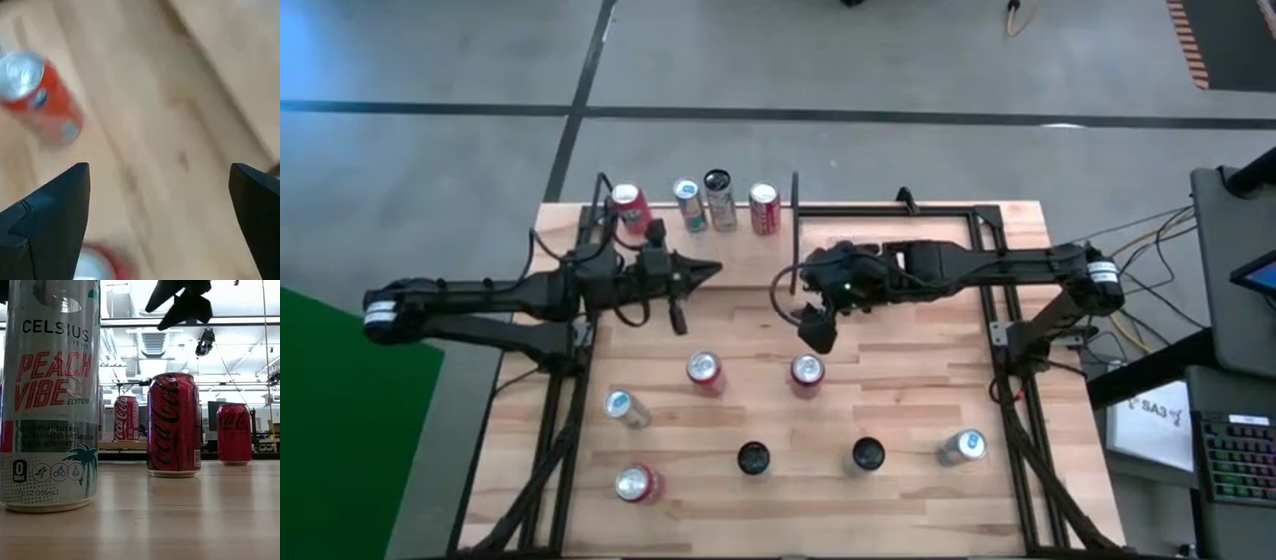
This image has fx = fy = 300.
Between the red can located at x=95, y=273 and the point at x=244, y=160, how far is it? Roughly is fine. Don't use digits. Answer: Two hundred sixteen millimetres
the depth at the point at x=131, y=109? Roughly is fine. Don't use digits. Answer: Three hundred eighty-eight millimetres
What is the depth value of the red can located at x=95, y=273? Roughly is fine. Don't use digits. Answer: Two hundred twelve millimetres
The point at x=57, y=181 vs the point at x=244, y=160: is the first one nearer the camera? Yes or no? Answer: Yes
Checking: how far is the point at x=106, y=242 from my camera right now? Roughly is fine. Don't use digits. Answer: Three hundred thirty-five millimetres
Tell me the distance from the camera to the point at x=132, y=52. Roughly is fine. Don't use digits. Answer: Four hundred twenty millimetres
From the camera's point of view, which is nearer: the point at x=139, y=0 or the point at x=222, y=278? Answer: The point at x=222, y=278
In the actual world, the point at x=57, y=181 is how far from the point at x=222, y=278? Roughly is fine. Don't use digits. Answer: Two hundred seventy-seven millimetres
